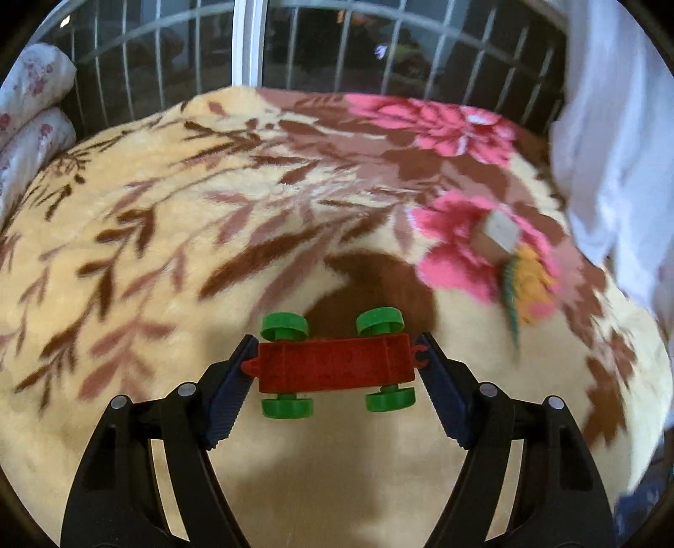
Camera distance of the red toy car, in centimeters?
8.9 cm.
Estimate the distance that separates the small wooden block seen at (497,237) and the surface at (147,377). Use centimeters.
28.2 cm.
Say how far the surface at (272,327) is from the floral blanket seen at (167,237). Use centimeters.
14.9 cm.
